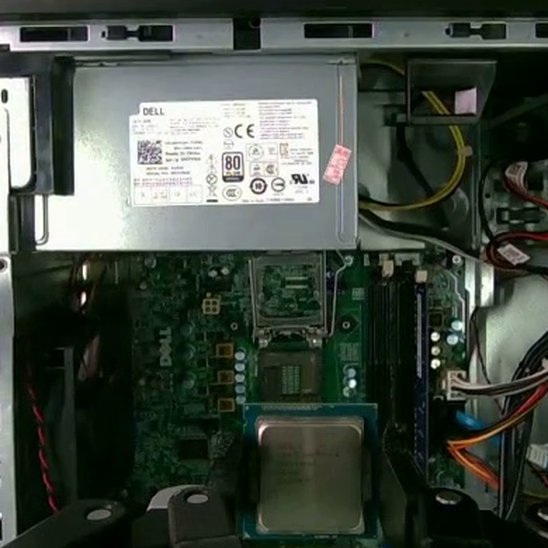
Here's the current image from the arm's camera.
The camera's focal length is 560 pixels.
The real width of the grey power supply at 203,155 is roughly 0.08 meters.
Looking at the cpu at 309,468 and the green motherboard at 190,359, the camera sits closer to the cpu.
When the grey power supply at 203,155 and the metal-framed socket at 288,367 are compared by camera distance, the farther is the metal-framed socket.
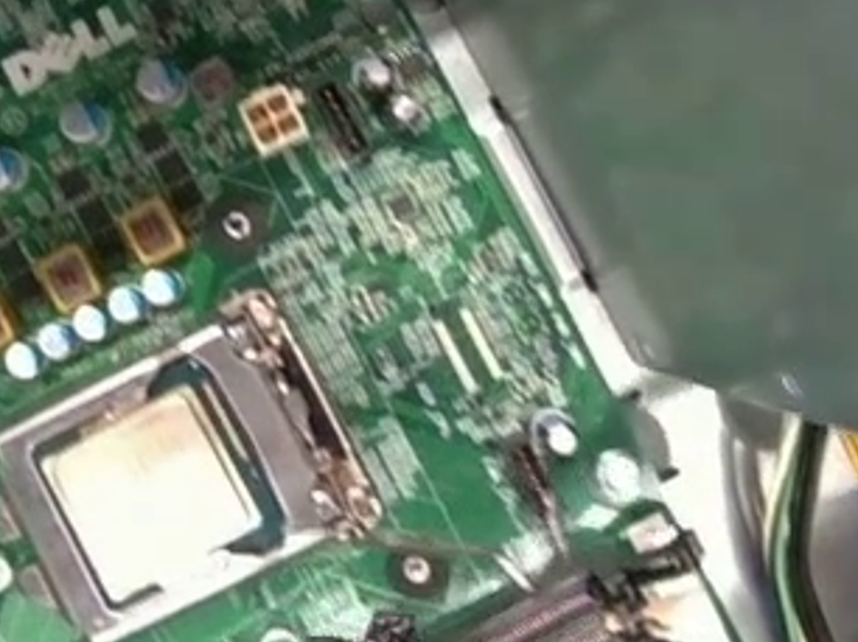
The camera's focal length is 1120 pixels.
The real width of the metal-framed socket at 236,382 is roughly 0.05 meters.
